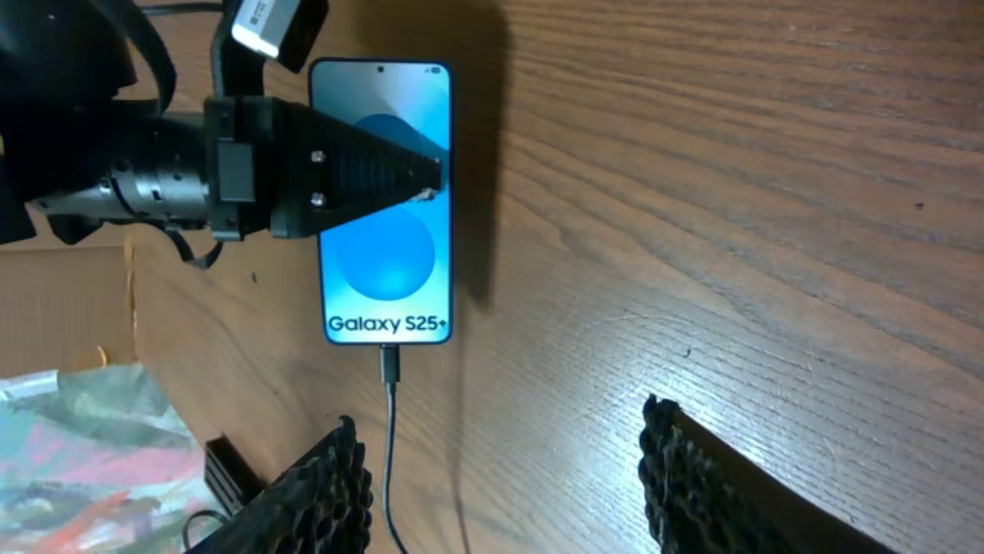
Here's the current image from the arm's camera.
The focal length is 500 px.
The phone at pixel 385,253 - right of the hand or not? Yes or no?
no
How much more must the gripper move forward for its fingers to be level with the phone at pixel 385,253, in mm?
186 mm
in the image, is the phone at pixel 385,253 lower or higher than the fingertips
higher
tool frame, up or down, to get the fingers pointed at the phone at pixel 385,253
down
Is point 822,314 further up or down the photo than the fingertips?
up
